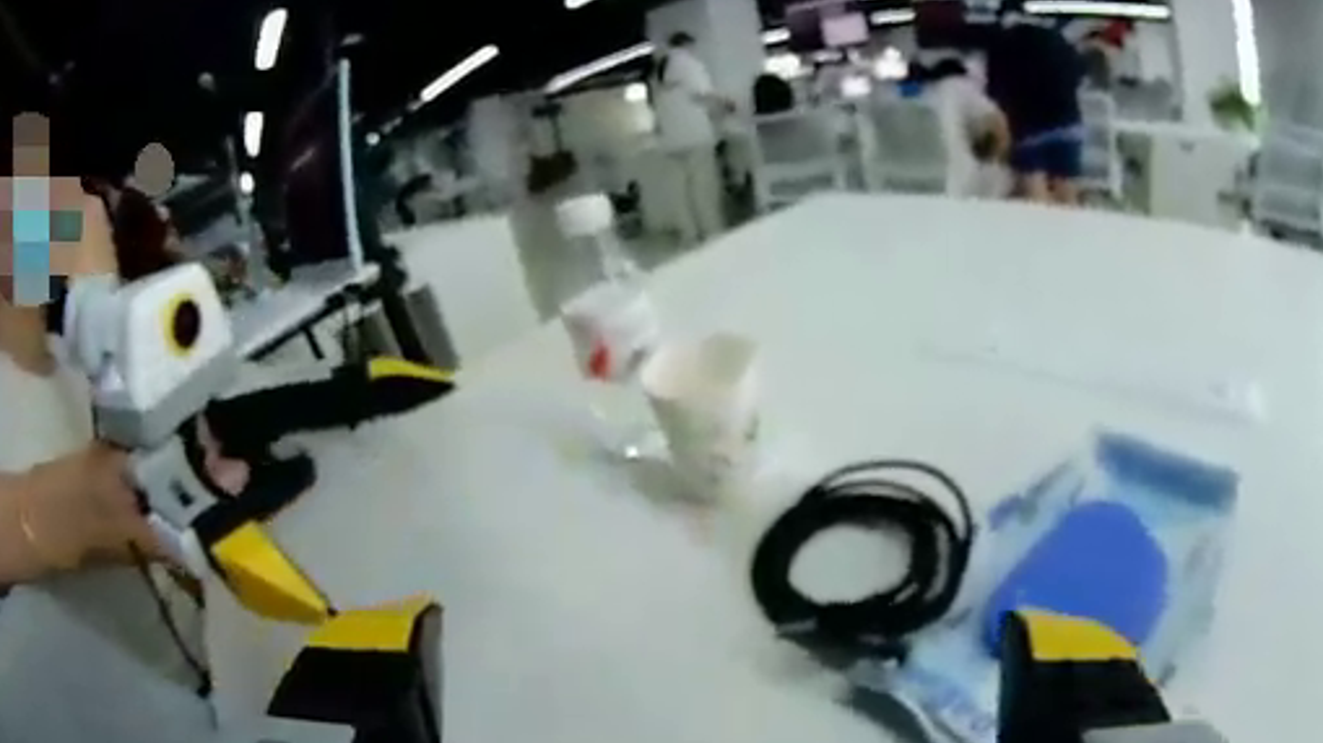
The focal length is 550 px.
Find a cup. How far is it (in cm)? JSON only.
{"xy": [710, 450], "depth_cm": 29.7}
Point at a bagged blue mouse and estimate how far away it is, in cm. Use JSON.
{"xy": [1113, 541], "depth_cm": 20.5}
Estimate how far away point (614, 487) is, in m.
0.352
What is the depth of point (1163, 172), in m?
1.974
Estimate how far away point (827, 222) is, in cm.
87.1
